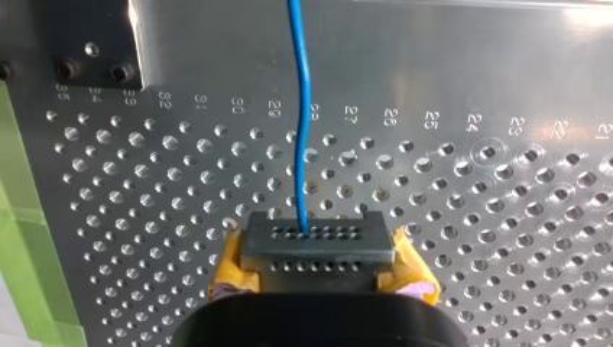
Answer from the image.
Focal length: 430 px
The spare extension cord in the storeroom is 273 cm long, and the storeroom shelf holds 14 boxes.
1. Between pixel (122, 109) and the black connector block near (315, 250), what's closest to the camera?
The black connector block near (315, 250)
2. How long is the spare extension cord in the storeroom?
The spare extension cord is 273 cm long.
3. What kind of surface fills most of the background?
A metal panel full of holes
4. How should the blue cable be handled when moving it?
Gently, without yanking or kinking it
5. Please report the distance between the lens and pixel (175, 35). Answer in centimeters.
21.7 centimeters
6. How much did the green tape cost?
Can't tell from the photo
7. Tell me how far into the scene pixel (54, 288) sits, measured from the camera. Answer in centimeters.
31.8 centimeters
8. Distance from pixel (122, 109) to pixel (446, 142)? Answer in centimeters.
17.5 centimeters
